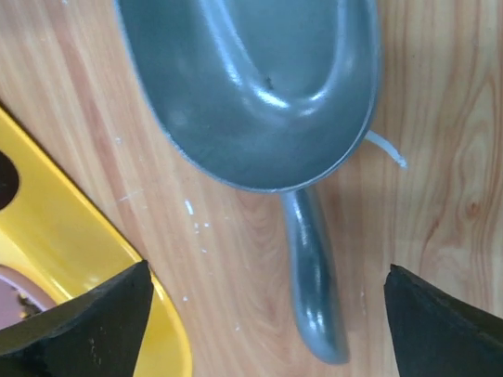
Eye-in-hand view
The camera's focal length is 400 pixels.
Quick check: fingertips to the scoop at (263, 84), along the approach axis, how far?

55 millimeters

